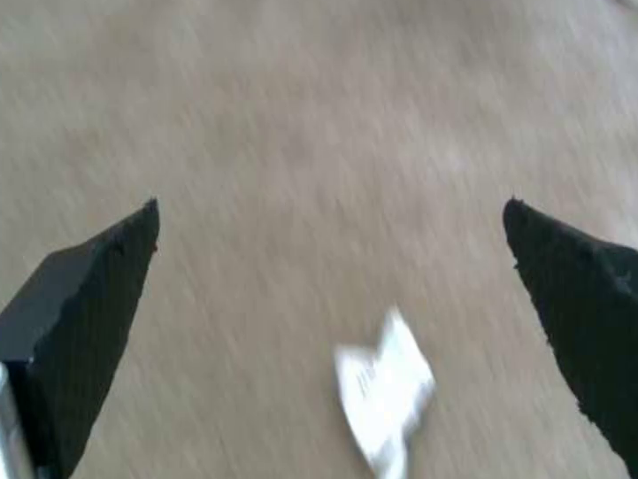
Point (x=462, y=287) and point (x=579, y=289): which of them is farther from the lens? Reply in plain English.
Point (x=462, y=287).
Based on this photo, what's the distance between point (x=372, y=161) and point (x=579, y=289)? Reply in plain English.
~0.391 metres
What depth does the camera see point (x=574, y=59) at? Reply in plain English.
Looks like 0.589 metres.
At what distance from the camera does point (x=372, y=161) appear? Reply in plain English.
That's 0.482 metres.
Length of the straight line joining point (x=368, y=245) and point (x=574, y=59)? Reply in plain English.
Around 0.391 metres, point to point.
